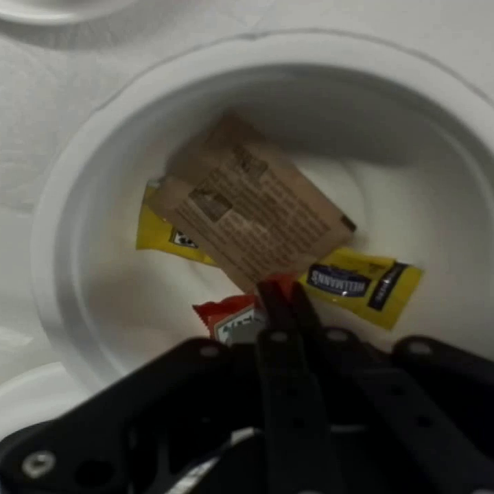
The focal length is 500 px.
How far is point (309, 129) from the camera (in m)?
0.173
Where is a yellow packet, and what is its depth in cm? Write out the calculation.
Position in the image: (366, 283)
Edge pixels: (320, 260), (408, 301)
Size in the image = √((408 − 320)² + (301 − 260)²) = 97 px
Physical size ≈ 3.7 cm
Distance = focal length × physical size ÷ size in the image = 500 × 3.7 ÷ 97 = 19.1 cm
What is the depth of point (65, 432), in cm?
9.3
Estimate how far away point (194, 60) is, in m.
0.124
